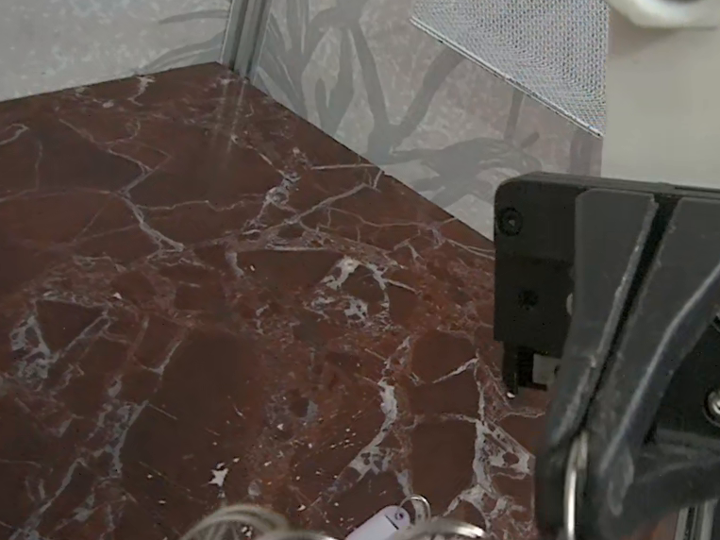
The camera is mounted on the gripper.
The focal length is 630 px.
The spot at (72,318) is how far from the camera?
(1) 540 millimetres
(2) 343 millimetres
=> (1) 540 millimetres
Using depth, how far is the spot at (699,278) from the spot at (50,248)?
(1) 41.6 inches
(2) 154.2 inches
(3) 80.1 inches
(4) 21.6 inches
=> (4) 21.6 inches
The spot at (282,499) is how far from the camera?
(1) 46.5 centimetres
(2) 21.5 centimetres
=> (1) 46.5 centimetres
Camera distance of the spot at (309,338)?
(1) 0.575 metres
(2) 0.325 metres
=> (1) 0.575 metres
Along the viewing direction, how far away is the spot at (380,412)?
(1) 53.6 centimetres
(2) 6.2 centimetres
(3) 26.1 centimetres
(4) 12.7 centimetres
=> (1) 53.6 centimetres
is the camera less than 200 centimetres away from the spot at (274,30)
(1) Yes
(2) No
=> (1) Yes
